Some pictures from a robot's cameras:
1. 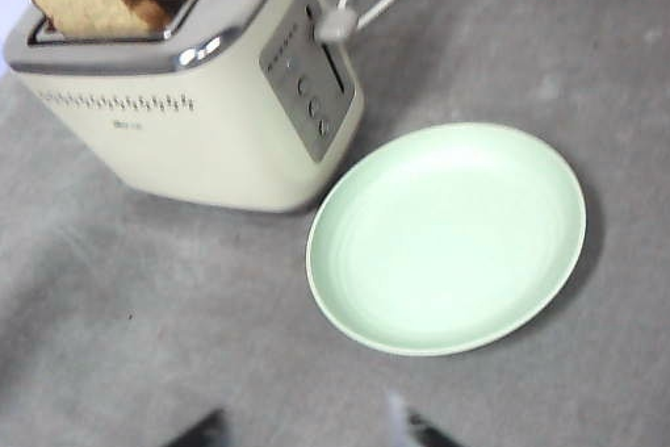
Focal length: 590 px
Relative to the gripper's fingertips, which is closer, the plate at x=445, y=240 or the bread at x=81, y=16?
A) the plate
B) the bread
A)
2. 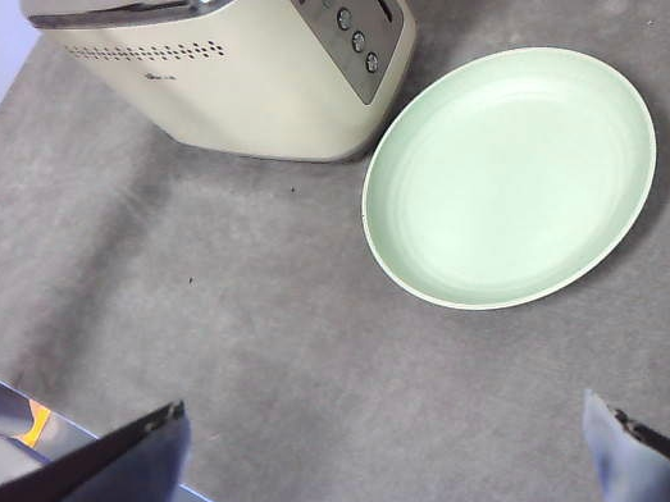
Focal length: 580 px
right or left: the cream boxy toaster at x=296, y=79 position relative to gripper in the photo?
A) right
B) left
B)
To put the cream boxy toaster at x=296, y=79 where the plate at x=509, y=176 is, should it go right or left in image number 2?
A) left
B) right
B)
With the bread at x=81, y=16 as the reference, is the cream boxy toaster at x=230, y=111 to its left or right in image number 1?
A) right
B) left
A)
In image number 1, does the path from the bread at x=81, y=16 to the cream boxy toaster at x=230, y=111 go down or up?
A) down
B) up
A)
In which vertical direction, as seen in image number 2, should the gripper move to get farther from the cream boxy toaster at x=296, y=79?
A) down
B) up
A)
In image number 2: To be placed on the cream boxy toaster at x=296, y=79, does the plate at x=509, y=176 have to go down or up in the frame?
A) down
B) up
B)
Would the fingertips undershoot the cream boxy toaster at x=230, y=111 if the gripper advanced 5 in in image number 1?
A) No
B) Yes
B)
